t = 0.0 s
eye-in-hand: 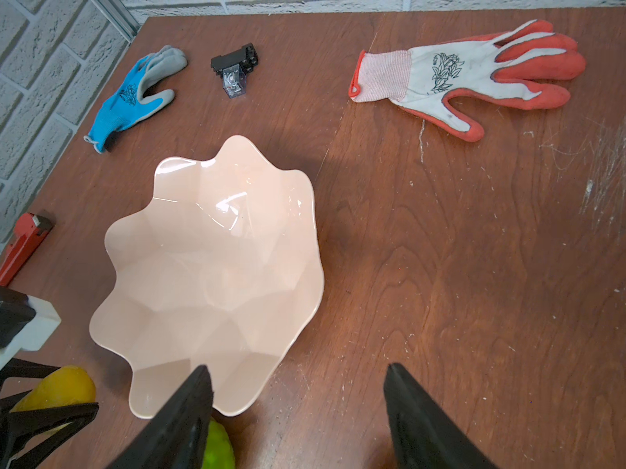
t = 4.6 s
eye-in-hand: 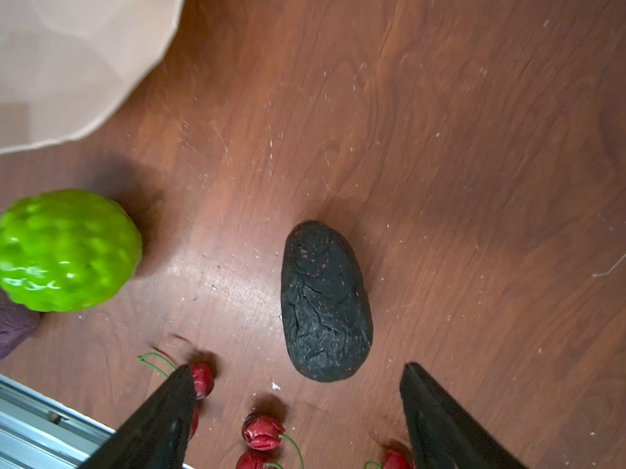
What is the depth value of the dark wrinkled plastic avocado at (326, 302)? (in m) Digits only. 0.147
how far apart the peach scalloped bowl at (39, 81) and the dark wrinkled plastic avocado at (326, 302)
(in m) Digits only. 0.234
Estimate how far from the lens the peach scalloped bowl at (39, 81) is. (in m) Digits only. 0.166
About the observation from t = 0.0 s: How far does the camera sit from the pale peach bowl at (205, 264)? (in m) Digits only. 0.315
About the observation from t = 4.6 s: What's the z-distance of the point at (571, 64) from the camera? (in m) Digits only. 0.168
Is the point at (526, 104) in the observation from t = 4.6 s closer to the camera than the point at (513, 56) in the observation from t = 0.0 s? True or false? True
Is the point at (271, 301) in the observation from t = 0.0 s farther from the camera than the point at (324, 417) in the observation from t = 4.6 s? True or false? True
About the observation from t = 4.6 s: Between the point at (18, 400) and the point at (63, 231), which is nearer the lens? point at (63, 231)
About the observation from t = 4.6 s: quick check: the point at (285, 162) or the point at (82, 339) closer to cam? point at (285, 162)
